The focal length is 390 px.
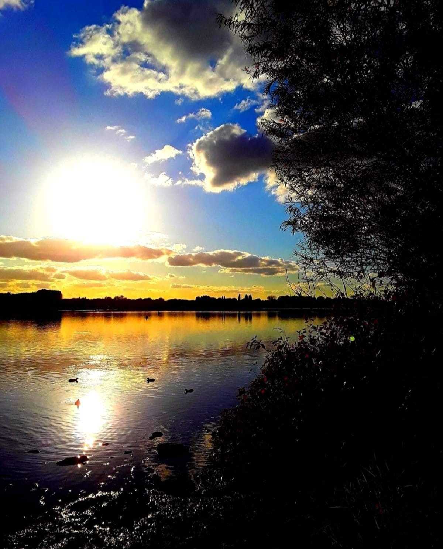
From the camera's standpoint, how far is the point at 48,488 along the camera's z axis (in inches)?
524

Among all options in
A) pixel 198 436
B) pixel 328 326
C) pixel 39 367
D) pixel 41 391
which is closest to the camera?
pixel 328 326

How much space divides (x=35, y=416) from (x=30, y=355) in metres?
27.5

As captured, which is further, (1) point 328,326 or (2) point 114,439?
(2) point 114,439

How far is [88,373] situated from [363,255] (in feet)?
107

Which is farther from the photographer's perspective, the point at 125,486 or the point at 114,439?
the point at 114,439

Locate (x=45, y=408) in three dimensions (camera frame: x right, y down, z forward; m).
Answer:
(-11.38, 8.61, 24.95)

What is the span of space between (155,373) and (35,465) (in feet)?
68.9

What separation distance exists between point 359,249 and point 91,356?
43.7 metres

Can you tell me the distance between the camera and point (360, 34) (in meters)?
10.2

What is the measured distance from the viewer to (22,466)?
15.3 meters

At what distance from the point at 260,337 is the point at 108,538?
5659 centimetres

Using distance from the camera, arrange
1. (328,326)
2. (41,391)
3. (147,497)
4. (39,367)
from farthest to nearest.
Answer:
(39,367) > (41,391) > (328,326) > (147,497)

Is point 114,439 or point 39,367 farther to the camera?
point 39,367

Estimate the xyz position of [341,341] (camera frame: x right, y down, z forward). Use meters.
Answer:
(4.41, 2.45, 14.23)

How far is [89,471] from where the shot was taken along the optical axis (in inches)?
581

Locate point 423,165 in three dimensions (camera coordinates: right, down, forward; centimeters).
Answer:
(531, -286, 1018)

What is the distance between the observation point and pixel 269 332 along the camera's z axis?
2982 inches

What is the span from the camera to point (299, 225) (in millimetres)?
13117

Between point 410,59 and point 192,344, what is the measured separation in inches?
2056

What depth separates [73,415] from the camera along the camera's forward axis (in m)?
23.4

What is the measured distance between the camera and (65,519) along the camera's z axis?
11094 millimetres

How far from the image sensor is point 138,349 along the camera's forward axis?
5503 cm
